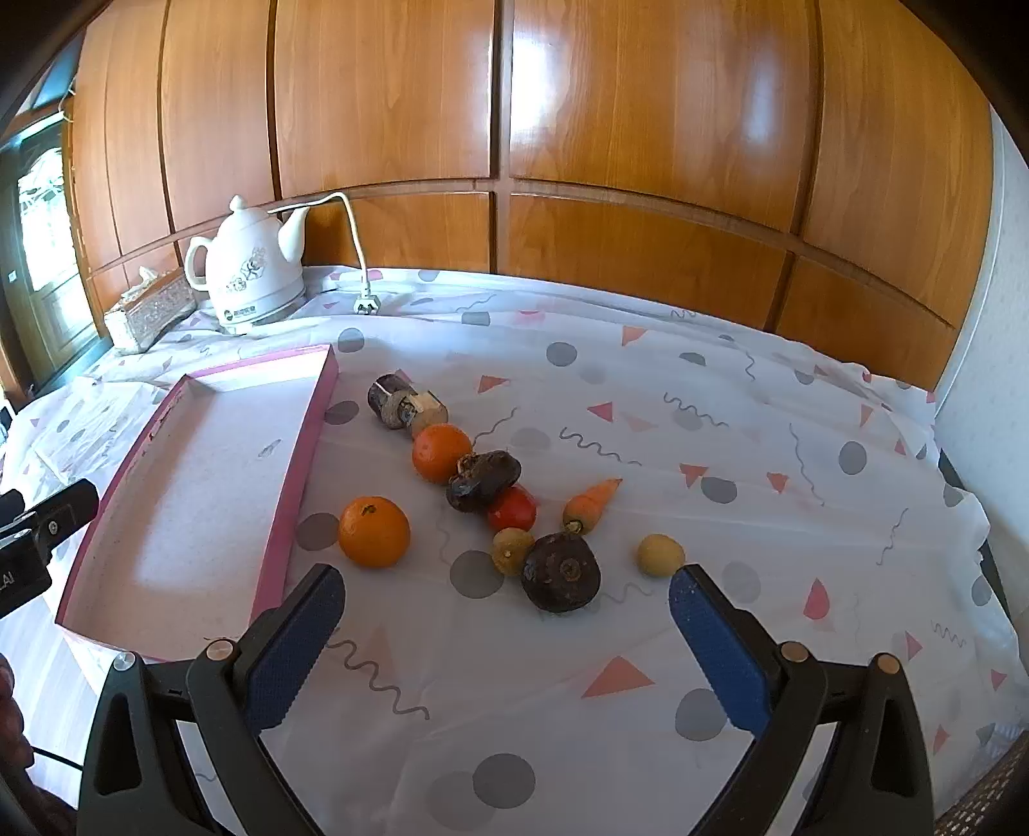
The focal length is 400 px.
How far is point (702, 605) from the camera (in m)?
0.085
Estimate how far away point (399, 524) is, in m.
0.209
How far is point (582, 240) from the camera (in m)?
0.453
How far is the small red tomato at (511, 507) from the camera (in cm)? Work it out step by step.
Real size ≈ 2.8 cm
Endpoints: (488, 508), (535, 507)
Size in pixels = √((535 - 488)² + (508 - 507)²) = 47 px
Distance = focal length × real size / size in pixels = 400 × 2.8 / 47 = 23.8 cm
